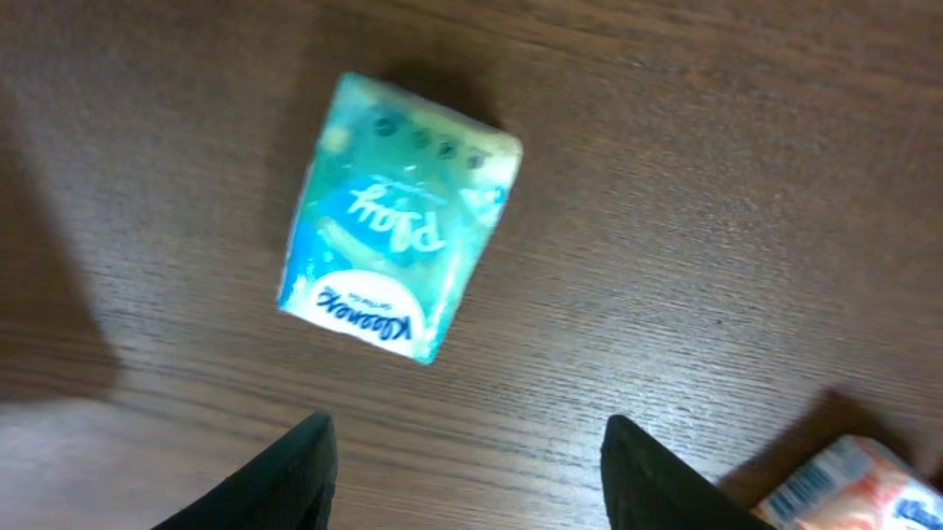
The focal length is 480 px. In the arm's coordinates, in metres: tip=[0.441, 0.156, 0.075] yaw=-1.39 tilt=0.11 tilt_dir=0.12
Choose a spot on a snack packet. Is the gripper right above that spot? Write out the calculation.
Snack packet: at (852, 490)
Spot straight below the gripper: (466, 290)
Gap right in the picture ≈ 0.147 m
Gap up in the picture ≈ -0.074 m
Picture right, in the arm's axes = (cos(yaw), sin(yaw)) = (cos(-1.39), sin(-1.39)) = (0.180, -0.984)
Picture up, in the arm's axes = (-sin(yaw), cos(yaw)) = (0.984, 0.180)
Move = gap right × picture right + gap up × picture up = 0.147 × (0.180, -0.984) + (-0.074) × (0.984, 0.180) = (-0.046, -0.158) m
Target = tip + move = (0.441, 0.156) + (-0.046, -0.158) = (0.395, -0.002) m
Distance to move = √((-0.046)² + (-0.158)²) = 0.165 m
Lined up (within 0.02 m)? 0.165 ≥ 0.02, so no
